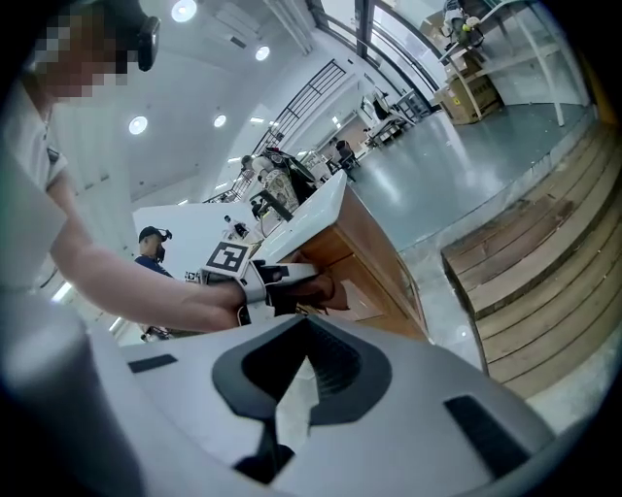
Question: I need to know which of point (177,208) and point (191,320) is farther from the camera. Answer in a sentence.
Answer: I think point (177,208).

Question: From the camera's point of view, is point (254,342) more than 0.031 m away?
Answer: yep

Question: How far is point (433,239) from me, looking through this camera? (Unit: m) Answer in a sentence.
Answer: I'd estimate 0.563 m.

Question: how far point (175,227) from point (336,347)
(Unit: m) Tell me briefly.
Answer: Just about 4.589 m.

